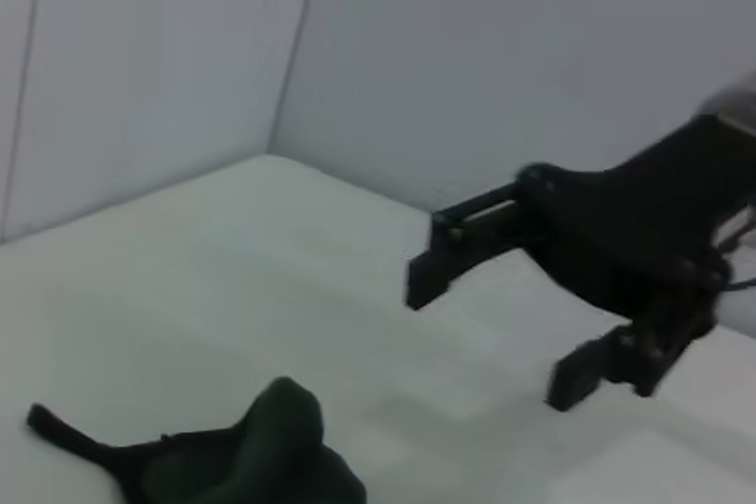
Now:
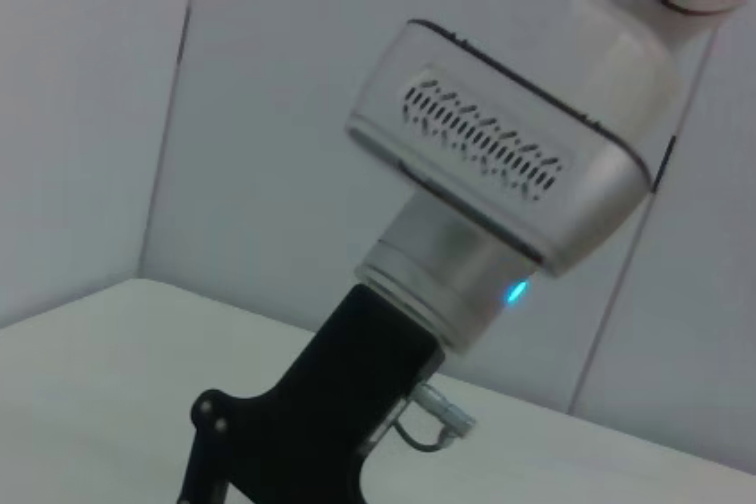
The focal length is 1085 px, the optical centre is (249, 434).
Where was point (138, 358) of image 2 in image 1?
[265, 235]
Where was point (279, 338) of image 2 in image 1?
[405, 223]
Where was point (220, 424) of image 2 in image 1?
moved
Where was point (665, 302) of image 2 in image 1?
out of view
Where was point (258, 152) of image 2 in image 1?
[398, 27]
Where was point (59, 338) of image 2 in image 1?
[190, 211]
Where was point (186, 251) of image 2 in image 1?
[317, 128]
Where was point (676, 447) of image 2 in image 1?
out of view
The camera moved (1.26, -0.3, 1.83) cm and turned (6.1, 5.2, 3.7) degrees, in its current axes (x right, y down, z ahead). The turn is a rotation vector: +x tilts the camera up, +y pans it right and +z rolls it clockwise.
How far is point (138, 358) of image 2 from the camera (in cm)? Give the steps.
Match in image 1: (265, 235)
Lens distortion: small
Corrected for the turn = (265, 235) rotated by (-6.1, -5.2, -3.7) degrees = (158, 355)
Parallax in x = 158 − 138 = 20 px
Pixels from centre = 158 − 249 = -91 px
Depth = (focal length × move right − pixels from centre × move ahead) ÷ parallax = (1085 × 1.26 − (-91) × 1.83) ÷ 20 = (1367.1 − (-166.53)) ÷ 20 = 1533.63 ÷ 20 = 76.7 cm
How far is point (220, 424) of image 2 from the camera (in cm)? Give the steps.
Match in image 1: it moved, so can't triangulate
Estimated depth ≈ 43.5 cm
